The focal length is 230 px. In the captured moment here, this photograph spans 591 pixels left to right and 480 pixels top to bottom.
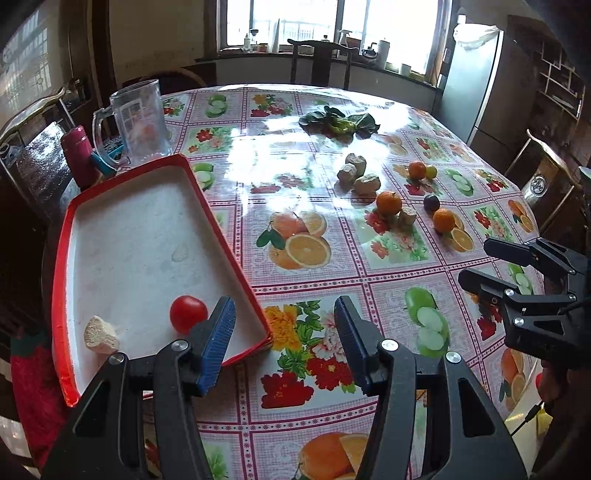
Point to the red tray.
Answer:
[236,259]

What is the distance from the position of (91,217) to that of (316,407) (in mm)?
366

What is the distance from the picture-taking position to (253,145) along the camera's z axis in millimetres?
374

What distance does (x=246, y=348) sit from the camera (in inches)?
6.63

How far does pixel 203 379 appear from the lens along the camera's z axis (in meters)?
0.06

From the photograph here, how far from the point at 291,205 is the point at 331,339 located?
0.547 ft

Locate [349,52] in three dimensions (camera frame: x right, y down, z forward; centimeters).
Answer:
(44.1, -126.7, 107.7)

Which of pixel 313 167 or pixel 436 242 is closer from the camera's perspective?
pixel 436 242

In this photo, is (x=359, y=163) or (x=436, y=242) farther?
(x=359, y=163)

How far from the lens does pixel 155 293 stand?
19.2cm

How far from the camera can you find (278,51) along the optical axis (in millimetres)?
1193

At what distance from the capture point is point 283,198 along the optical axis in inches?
11.37

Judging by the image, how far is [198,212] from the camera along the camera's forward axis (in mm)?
256

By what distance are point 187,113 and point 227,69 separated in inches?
49.83

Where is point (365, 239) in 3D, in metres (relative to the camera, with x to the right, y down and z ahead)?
(0.095, -0.004, 0.253)

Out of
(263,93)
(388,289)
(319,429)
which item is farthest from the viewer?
(263,93)

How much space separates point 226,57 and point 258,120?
1.32 meters

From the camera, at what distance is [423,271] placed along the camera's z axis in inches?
8.94
